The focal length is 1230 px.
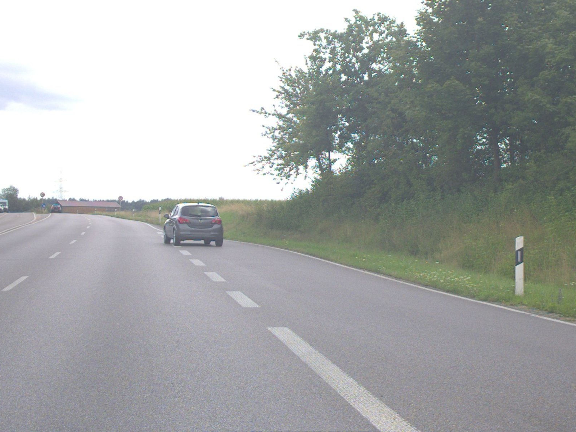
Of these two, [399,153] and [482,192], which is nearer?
[482,192]

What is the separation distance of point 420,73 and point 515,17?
363 centimetres

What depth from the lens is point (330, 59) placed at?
55.4m

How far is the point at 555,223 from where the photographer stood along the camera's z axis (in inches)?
1355

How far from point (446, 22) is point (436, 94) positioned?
247 centimetres

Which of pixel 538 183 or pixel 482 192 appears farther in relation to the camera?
pixel 482 192

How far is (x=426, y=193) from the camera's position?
4835cm

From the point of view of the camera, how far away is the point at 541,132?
133ft

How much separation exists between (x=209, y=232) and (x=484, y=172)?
1022cm

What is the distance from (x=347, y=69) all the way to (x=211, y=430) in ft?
154

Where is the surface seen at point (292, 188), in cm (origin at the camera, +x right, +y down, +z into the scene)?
(25, -138, 6177)

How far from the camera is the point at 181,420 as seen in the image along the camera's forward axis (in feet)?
28.5

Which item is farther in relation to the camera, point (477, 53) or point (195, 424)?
point (477, 53)

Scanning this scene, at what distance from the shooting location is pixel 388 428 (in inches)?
330

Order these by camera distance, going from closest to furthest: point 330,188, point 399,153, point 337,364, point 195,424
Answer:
1. point 195,424
2. point 337,364
3. point 399,153
4. point 330,188

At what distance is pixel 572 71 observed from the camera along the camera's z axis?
39.2m

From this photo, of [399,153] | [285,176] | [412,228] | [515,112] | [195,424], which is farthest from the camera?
[285,176]

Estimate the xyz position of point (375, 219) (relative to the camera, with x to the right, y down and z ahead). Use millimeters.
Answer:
(3530, 132, 49747)

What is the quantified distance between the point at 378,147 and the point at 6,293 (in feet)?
116

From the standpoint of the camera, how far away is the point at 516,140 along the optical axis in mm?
42758

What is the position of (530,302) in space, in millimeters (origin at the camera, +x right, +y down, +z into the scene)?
(3845, 1362, 19499)

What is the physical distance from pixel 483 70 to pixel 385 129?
11.6m

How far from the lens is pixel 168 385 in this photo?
409 inches
